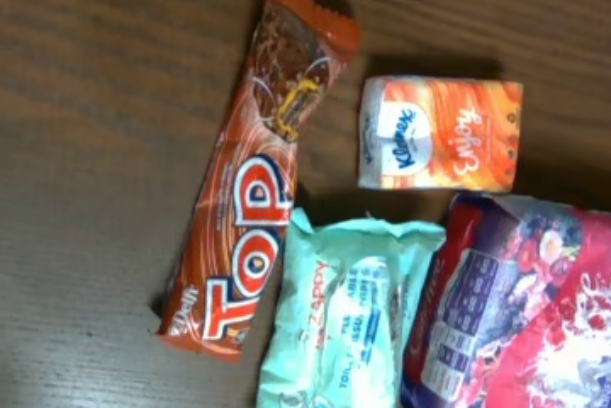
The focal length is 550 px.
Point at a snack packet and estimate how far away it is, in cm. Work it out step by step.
Pixel: (306, 38)
Edge pixels: (199, 350), (316, 6)
Size in pixels = sqrt((316 - 199)^2 + (350 - 6)^2) = 363 px
Actual size: about 16.6 cm
Depth = focal length * actual size / size in pixels = 550 * 16.6 / 363 = 25.2 cm
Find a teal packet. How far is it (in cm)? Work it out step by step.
Pixel: (355, 271)
Edge pixels: (275, 323), (403, 348)
Size in pixels = sqrt((403 - 275)^2 + (348 - 323)^2) = 130 px
Actual size: about 6.3 cm
Depth = focal length * actual size / size in pixels = 550 * 6.3 / 130 = 26.7 cm
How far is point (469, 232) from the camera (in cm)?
26.9
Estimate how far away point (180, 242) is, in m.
0.272
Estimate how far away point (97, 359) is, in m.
0.278
